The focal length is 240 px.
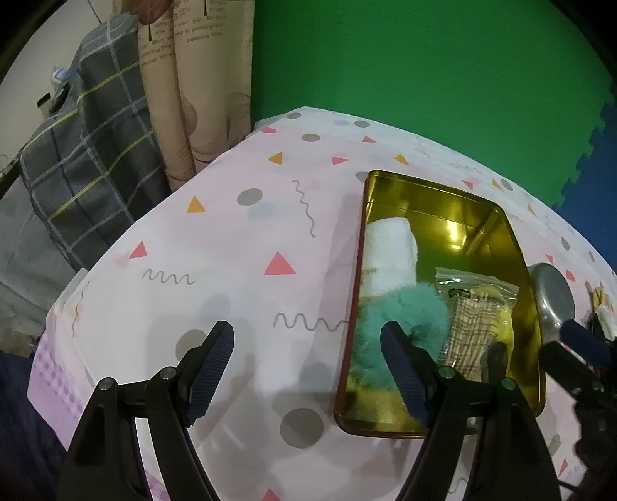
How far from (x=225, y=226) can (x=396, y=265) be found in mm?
178

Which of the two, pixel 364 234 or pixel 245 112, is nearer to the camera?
pixel 364 234

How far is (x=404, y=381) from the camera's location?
0.262 feet

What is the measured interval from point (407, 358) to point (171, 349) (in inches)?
7.09

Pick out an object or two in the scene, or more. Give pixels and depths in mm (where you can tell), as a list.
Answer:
- plaid cloth [85, 154]
- gold tin tray [451, 199]: 229 mm
- teal fluffy scrunchie [417, 312]: 145 mm
- upturned steel bowl [552, 297]
- rolled white towel [390, 253]: 186 mm

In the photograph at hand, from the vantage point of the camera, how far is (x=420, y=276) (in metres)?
0.21

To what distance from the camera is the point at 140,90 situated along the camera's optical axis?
38.7cm

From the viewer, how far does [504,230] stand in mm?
198

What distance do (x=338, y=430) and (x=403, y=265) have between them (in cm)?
13.8

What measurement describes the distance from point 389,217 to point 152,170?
2.109ft

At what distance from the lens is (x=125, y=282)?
0.20 m

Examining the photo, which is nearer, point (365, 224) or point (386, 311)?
point (386, 311)

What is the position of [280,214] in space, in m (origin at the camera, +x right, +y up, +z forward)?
(-0.029, 0.051, 0.255)

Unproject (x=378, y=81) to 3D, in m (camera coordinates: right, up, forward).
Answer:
(0.141, 0.355, 0.354)

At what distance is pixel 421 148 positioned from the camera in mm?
357

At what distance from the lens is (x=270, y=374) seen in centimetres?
16.2

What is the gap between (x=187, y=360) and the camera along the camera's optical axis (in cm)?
8.0

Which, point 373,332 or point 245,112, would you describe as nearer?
point 373,332
